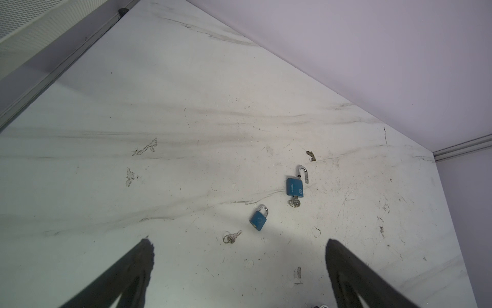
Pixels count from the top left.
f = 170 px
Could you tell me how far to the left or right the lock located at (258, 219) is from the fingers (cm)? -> right: 3.5 centimeters
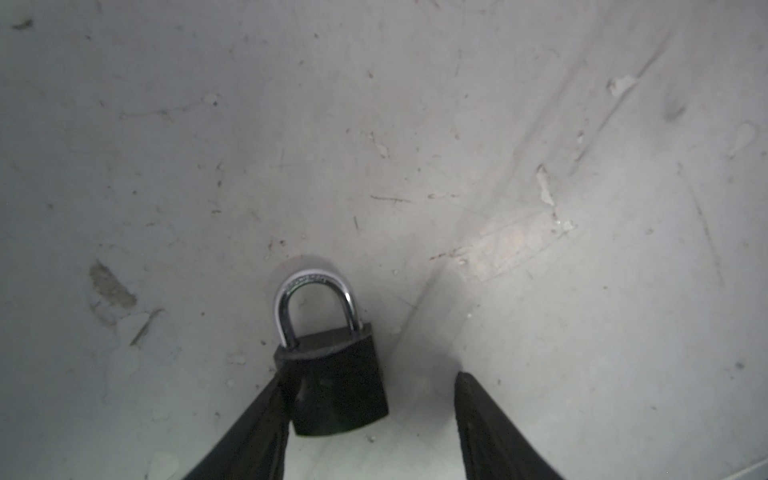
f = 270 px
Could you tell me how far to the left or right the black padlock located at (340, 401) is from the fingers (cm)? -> left: 1.1 centimeters
